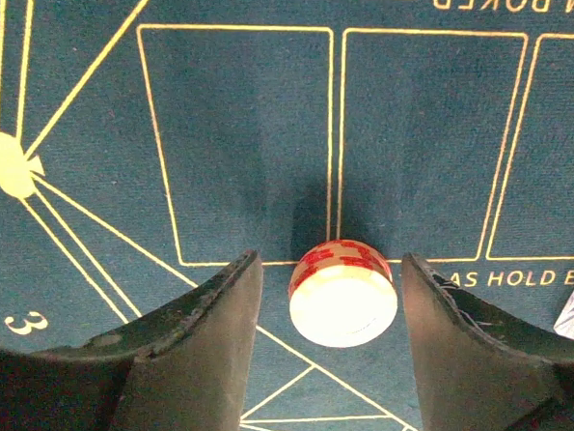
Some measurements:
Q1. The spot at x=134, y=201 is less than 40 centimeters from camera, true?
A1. yes

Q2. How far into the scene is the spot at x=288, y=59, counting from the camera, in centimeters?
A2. 13.2 centimeters or so.

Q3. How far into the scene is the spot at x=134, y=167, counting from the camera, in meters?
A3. Roughly 0.153 meters.

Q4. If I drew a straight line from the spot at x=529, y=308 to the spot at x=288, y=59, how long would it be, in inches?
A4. About 6.0 inches, straight-line.

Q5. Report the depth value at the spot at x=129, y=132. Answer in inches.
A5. 5.8 inches or so.

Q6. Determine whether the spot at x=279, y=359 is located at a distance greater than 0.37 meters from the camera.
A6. no

